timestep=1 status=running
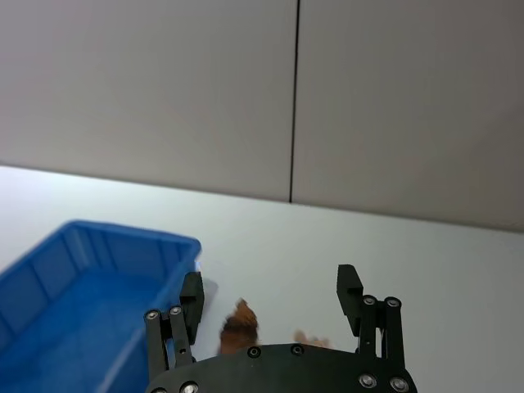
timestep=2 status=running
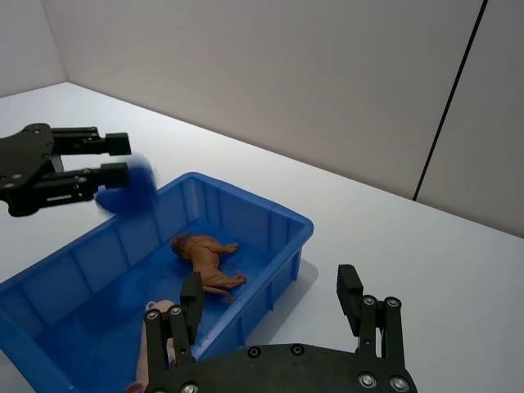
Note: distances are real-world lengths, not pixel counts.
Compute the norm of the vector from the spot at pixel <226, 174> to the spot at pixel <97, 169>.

0.306 metres

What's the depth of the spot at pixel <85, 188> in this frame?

0.224 metres

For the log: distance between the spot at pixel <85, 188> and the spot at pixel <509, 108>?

0.443 metres

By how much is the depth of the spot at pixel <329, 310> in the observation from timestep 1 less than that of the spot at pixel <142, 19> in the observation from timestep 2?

0.261 metres

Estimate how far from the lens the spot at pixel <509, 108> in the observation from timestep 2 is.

0.367 metres

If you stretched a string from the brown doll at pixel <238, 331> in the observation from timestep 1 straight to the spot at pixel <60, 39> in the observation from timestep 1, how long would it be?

0.538 metres

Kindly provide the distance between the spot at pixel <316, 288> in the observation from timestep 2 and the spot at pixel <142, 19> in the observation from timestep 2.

0.603 metres

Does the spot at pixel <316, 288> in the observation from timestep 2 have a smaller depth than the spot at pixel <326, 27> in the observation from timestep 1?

yes

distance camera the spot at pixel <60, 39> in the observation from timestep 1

0.517 metres

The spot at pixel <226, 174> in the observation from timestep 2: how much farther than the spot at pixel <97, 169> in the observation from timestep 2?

0.298 metres

